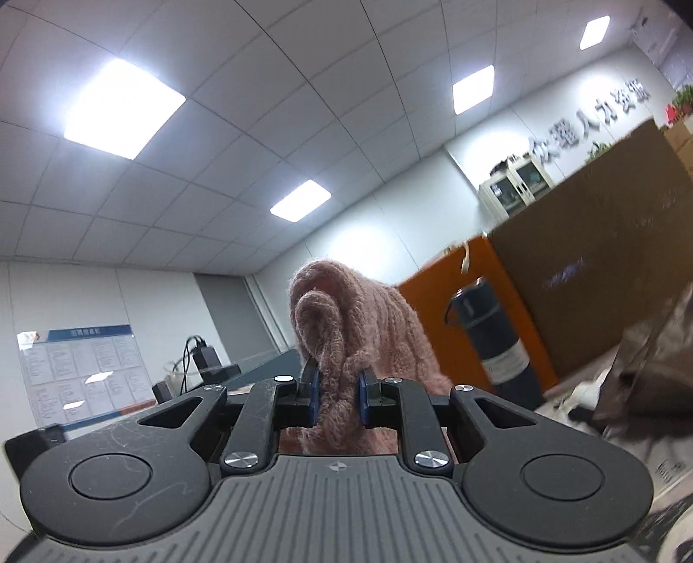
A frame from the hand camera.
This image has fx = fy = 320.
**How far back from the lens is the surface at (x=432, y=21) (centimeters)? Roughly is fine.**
194cm

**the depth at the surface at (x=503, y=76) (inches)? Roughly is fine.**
118in

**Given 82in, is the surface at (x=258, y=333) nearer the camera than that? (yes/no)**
No

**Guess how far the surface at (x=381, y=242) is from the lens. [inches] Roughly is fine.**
166in

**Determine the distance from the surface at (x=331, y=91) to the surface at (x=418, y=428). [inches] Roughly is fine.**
111in

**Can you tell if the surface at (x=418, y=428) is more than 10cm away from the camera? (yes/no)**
No

